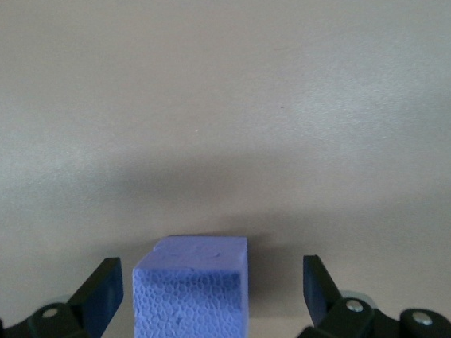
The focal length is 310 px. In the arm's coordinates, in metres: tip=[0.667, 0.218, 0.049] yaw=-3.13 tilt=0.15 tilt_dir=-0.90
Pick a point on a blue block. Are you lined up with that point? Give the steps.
Blue block: pixel (190, 284)
Spot straight below the gripper: (213, 260)
Gap right in the image ≈ -0.009 m
Gap up in the image ≈ -0.007 m
Image right, in the arm's axes = (cos(yaw), sin(yaw)) = (cos(-3.13), sin(-3.13)) = (-1.000, -0.012)
Image up, in the arm's axes = (-sin(yaw), cos(yaw)) = (0.012, -1.000)
Move = gap right · image right + gap up · image up = -0.009 · (-1.000, -0.012) + (-0.007) · (0.012, -1.000) = (0.009, 0.007) m
Goal = tip + move = (0.667, 0.218) + (0.009, 0.007) = (0.676, 0.225) m
Distance to move = √(0.009² + 0.007²) = 0.011 m
Lined up (within 0.02 m)? 0.011 < 0.02, so yes
